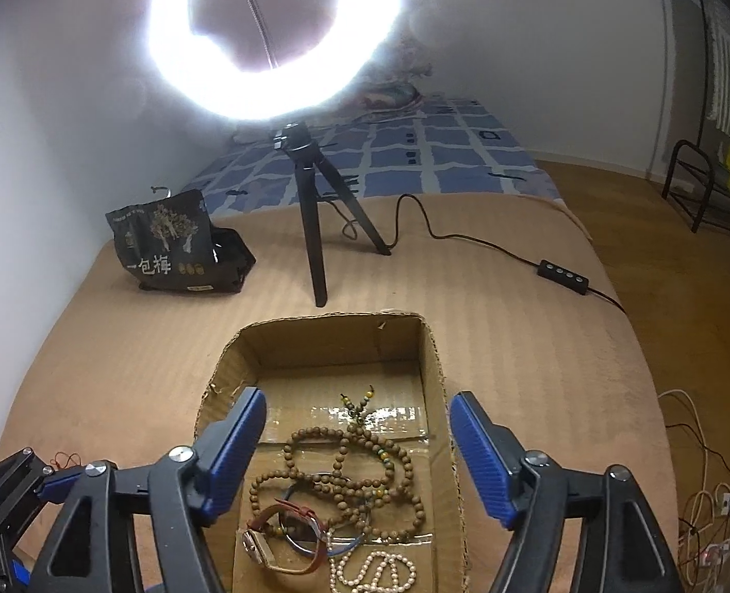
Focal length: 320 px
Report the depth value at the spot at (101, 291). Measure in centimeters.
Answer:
Roughly 47.3cm
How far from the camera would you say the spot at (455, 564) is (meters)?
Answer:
Roughly 0.128m
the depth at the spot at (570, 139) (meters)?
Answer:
Roughly 1.273m
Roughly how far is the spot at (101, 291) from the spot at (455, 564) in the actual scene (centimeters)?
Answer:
Roughly 69.5cm
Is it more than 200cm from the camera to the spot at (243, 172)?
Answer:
No
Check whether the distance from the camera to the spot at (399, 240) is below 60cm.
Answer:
Yes
